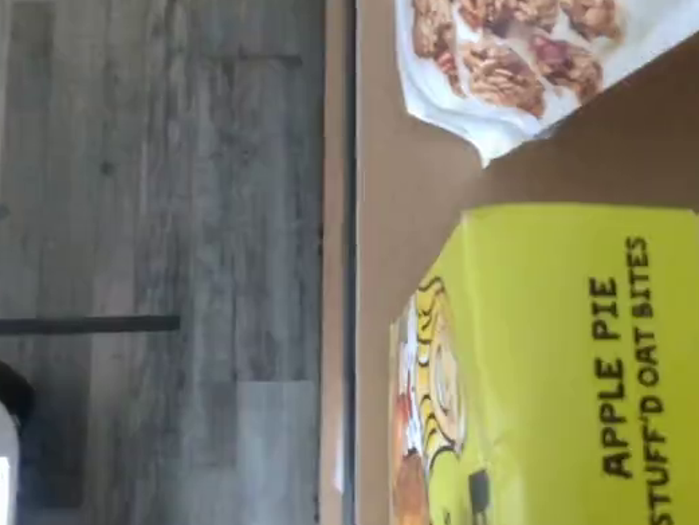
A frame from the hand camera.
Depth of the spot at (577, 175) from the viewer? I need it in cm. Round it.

29

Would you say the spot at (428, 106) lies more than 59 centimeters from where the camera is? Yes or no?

No.

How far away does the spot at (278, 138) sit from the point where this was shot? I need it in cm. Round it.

104

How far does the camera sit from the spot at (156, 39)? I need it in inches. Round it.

42

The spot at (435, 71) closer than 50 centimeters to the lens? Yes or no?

Yes.

